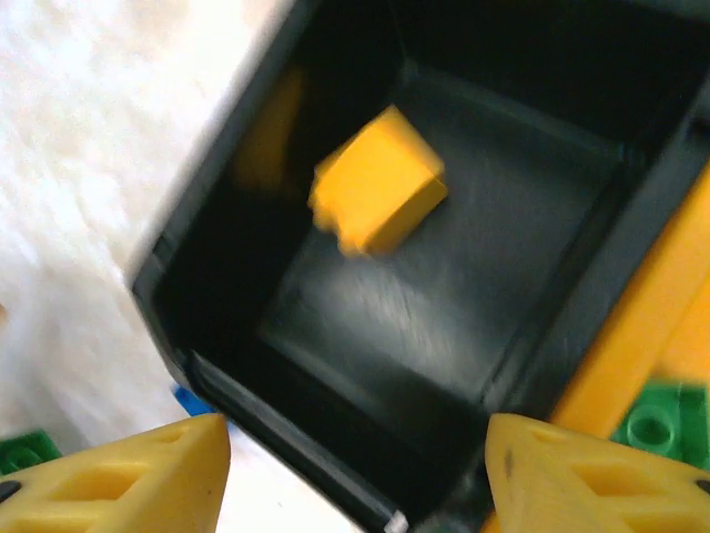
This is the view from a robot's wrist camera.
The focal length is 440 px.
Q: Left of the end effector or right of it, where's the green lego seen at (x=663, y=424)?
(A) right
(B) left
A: A
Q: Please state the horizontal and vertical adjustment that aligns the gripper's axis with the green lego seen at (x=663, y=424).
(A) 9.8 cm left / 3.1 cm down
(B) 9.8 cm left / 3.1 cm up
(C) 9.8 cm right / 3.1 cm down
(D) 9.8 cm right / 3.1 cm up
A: C
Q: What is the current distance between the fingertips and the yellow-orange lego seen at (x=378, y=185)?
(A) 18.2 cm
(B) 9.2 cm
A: B
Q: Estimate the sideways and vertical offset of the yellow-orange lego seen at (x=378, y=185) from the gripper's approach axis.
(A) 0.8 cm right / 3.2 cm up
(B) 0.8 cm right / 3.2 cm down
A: A
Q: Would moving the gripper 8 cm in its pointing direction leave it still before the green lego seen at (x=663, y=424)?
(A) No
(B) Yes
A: A
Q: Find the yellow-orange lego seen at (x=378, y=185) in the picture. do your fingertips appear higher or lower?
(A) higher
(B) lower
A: B
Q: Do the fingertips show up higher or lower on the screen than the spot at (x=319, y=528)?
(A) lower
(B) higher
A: B
